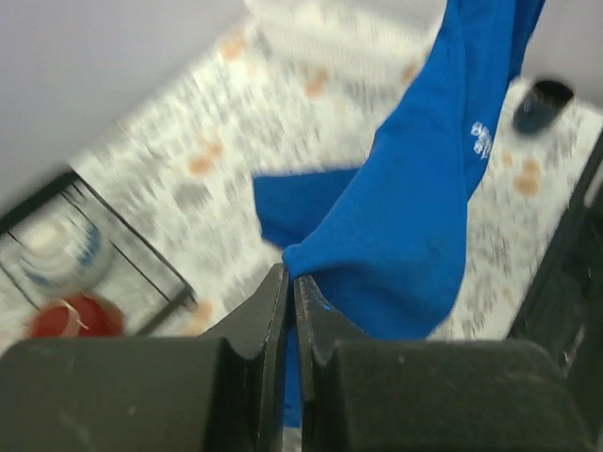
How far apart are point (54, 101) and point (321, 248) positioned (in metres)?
0.622

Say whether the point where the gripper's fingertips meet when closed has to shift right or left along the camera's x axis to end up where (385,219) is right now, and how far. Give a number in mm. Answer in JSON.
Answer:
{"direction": "right", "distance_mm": 38}

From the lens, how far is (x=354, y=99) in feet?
2.228

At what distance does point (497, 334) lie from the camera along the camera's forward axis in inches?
18.89

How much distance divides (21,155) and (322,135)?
0.490 m

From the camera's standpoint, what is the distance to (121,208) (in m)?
0.586

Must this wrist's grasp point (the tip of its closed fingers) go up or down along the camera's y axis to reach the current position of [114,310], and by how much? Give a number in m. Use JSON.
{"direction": "down", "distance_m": 0.086}

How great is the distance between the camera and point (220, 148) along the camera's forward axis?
2.085 feet

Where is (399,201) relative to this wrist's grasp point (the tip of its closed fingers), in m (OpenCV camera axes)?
(0.045, -0.030, 0.003)

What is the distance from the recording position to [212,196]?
1.939ft

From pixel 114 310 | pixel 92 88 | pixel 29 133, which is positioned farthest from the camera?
pixel 92 88

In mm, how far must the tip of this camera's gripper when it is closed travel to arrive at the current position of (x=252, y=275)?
385

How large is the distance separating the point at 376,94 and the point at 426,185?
0.582 m

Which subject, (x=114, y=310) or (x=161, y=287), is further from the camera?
(x=161, y=287)

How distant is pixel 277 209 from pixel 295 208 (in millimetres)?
27

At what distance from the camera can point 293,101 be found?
0.682 metres

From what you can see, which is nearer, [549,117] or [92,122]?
[549,117]

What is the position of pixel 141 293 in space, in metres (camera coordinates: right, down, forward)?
(-0.215, 0.090, 0.519)

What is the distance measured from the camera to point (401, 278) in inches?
5.97

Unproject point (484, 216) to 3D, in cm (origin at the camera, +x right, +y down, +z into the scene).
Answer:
(29.1, -2.0, 56.1)

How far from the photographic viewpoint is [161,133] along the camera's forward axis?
2.151 feet

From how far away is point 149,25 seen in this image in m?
0.634

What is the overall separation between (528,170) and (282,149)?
40.6 centimetres

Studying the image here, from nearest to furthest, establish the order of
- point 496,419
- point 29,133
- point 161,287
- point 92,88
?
1. point 496,419
2. point 161,287
3. point 29,133
4. point 92,88

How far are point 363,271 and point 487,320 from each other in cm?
42.6

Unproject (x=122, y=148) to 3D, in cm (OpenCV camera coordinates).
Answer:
(-30.0, -14.2, 64.3)

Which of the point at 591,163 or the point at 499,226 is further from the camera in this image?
the point at 591,163
